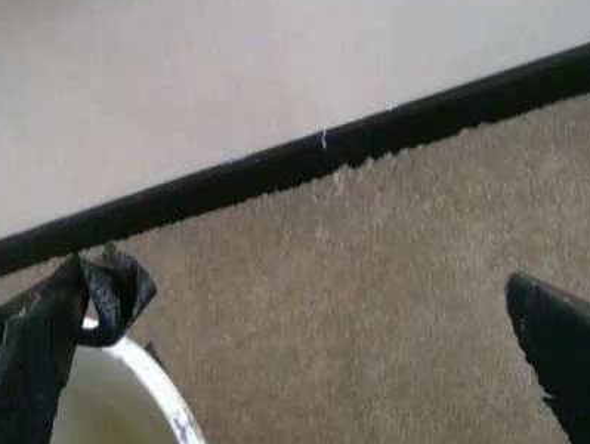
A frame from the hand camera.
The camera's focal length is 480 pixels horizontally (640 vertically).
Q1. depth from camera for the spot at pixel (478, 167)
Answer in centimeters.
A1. 56.8 centimeters

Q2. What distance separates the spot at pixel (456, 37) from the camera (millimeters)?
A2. 522 millimeters

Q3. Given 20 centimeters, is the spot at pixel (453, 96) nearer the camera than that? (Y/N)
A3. N

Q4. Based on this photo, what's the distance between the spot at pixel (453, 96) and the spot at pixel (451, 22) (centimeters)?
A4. 7.4 centimeters

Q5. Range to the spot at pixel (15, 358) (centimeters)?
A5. 7.7 centimeters

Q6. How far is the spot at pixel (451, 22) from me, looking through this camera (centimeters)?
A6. 50.9 centimeters

